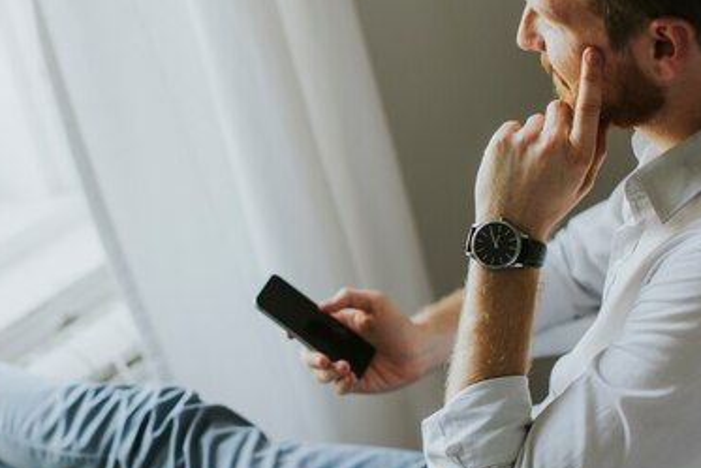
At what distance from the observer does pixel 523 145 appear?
1.20 metres

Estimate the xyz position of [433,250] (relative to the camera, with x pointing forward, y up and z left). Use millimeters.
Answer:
(2106, -25, -121)

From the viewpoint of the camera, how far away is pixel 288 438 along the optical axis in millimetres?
1847

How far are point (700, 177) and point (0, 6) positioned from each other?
3.85 ft

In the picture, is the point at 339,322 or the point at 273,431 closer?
the point at 339,322

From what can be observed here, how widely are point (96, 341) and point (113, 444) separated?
0.34 metres

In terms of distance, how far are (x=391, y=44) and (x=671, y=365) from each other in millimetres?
1023

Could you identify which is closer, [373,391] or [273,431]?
[373,391]

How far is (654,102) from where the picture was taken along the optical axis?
1.20m

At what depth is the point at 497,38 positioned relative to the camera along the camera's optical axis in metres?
1.98

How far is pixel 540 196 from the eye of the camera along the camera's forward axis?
118 centimetres

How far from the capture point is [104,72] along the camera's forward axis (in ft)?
5.38

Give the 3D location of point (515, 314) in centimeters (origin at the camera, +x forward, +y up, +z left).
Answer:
(117, -7, -13)

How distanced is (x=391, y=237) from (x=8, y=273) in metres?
0.57

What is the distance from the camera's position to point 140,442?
1522 mm

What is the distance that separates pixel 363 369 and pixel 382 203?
1.42 feet

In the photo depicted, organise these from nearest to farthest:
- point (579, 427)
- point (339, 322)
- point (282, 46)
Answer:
point (579, 427) → point (339, 322) → point (282, 46)

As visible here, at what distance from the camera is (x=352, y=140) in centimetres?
182

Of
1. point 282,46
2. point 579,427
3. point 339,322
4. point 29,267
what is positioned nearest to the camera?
point 579,427

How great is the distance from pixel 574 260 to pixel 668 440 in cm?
50

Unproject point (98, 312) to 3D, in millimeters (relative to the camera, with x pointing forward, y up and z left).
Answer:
(1945, -109, 347)

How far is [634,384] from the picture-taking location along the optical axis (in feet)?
3.53

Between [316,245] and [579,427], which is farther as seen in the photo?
[316,245]
